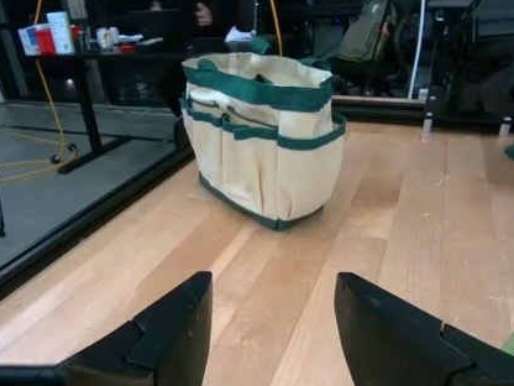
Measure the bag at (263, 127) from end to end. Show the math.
Actual size ≈ 17.2 cm
Edge pixels: (263, 56), (263, 223)
Size in the image = 223 − 56 = 167 px
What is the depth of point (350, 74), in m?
2.539
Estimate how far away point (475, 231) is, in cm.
37.1
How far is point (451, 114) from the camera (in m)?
0.608
